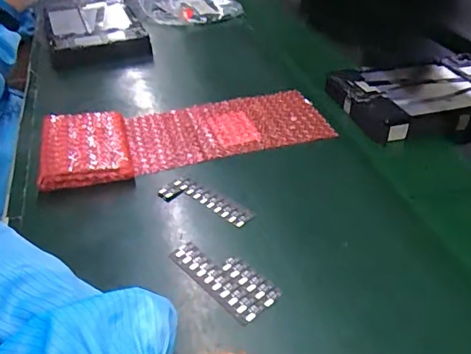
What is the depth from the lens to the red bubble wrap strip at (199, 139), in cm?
57.2
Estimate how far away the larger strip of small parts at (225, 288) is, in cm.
40.3
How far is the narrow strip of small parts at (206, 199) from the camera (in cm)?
47.8
